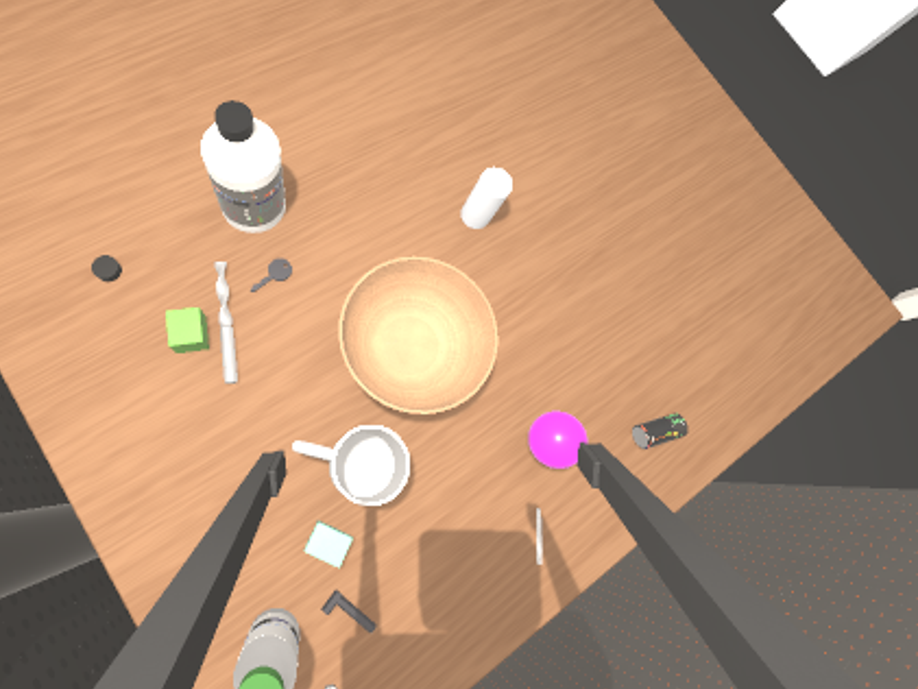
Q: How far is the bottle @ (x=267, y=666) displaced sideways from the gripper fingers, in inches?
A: 4.0 in left
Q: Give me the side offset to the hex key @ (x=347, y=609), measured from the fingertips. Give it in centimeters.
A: 5.6 cm left
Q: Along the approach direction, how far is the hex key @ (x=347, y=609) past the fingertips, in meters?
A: about 0.231 m
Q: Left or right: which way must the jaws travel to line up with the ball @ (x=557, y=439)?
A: right
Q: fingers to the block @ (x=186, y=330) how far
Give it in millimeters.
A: about 374 mm
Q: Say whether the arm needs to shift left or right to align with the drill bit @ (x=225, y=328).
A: left
